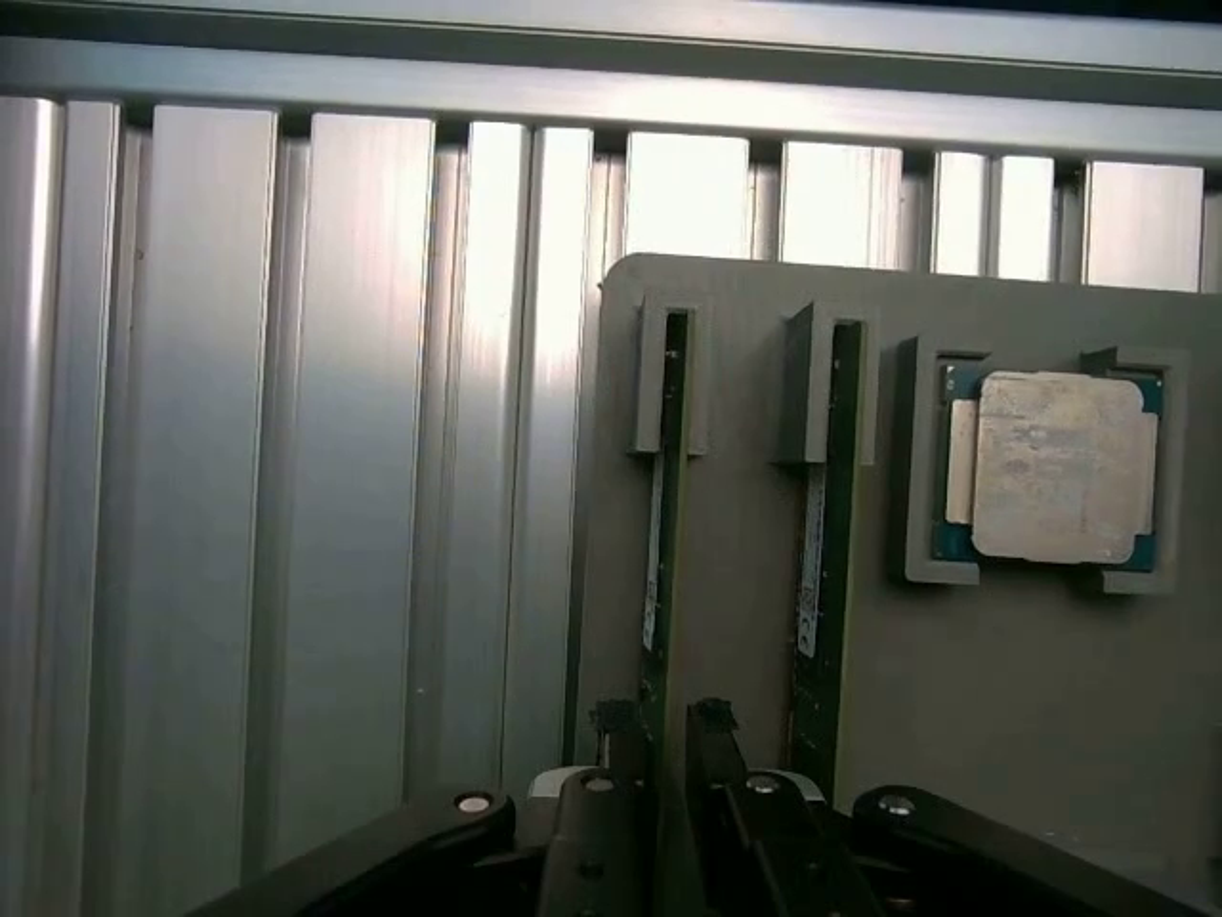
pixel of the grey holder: [1070, 747]
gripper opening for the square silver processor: 43 millimeters.
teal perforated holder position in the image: Can't see any teal perforated holder.
